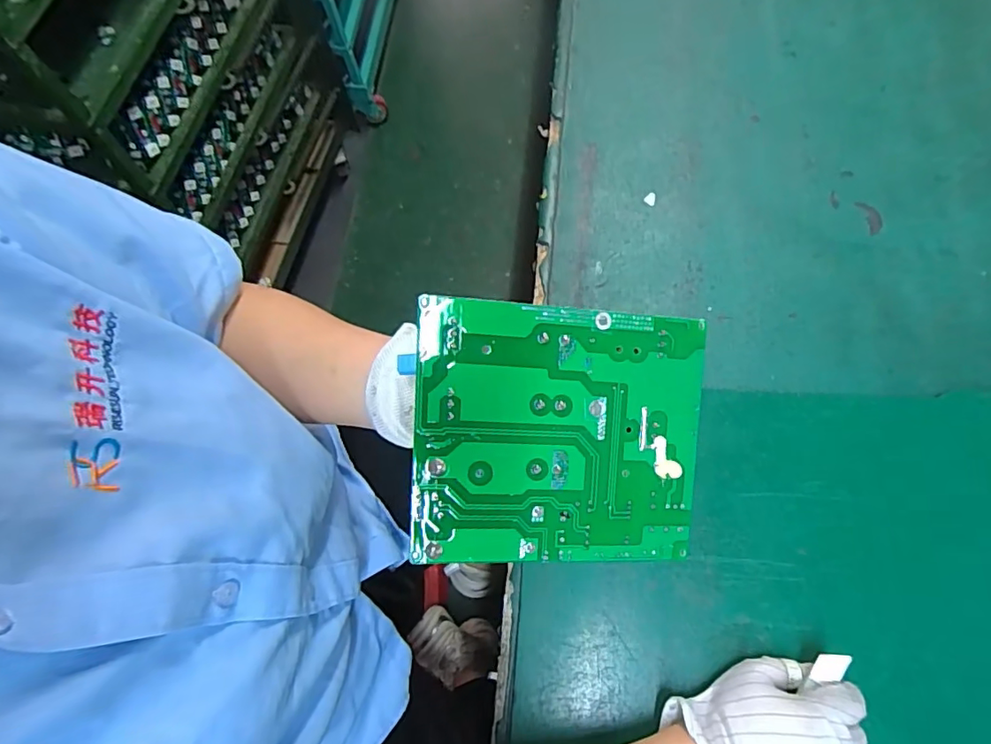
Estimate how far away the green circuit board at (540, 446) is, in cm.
25.7
